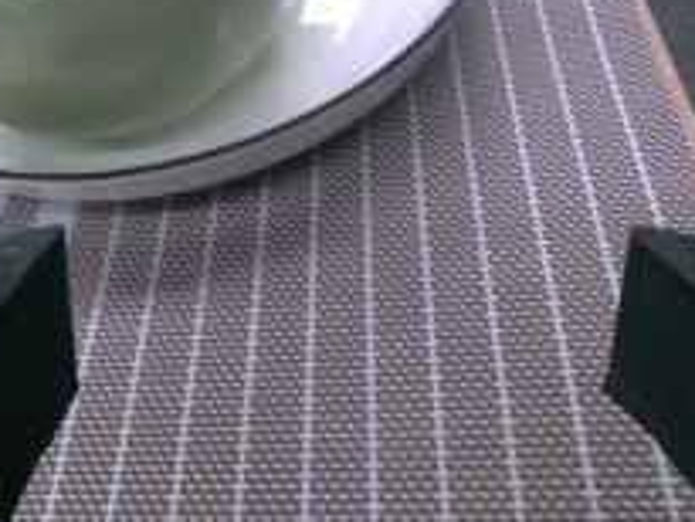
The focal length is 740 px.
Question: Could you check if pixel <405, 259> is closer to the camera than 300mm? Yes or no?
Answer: Yes.

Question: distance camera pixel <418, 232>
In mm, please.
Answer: About 174mm.

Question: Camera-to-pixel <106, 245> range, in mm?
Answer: About 182mm.

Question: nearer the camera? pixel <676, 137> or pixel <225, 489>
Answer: Pixel <225, 489>.

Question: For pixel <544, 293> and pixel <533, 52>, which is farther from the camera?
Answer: Pixel <533, 52>.

